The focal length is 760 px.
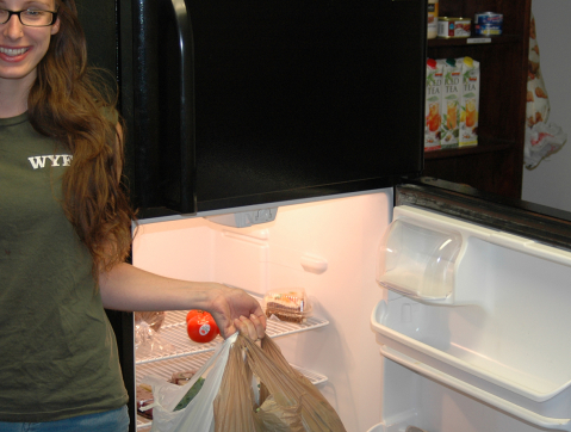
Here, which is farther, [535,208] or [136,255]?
[136,255]

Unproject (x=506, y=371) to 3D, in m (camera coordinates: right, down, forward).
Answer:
(0.42, 0.29, 1.45)

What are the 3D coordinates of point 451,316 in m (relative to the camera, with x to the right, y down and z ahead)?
(0.34, 0.21, 1.59)

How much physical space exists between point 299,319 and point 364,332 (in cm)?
20

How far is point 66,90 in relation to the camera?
1198 mm

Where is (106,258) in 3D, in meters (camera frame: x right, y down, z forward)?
(-0.29, 0.07, 1.24)

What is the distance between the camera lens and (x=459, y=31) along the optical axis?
2573 millimetres

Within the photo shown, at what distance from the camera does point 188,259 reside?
2320 mm

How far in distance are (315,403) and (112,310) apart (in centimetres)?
42

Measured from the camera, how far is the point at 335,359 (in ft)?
6.38

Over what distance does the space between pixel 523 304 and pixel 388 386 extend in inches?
16.3

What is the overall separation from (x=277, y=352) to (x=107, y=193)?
1.58ft

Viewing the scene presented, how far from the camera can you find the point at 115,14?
1246mm

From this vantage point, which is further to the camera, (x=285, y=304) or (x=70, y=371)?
(x=285, y=304)

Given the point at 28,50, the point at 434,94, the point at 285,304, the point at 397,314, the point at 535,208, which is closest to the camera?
the point at 28,50

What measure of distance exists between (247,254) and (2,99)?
114 cm

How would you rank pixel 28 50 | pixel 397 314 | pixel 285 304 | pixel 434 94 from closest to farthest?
pixel 28 50
pixel 397 314
pixel 285 304
pixel 434 94

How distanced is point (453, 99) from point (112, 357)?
67.6 inches

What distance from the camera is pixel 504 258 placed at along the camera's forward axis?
1.48 m

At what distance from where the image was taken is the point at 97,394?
1.18 m

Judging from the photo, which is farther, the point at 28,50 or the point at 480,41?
the point at 480,41

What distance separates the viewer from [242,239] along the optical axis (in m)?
2.23

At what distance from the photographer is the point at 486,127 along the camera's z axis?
112 inches
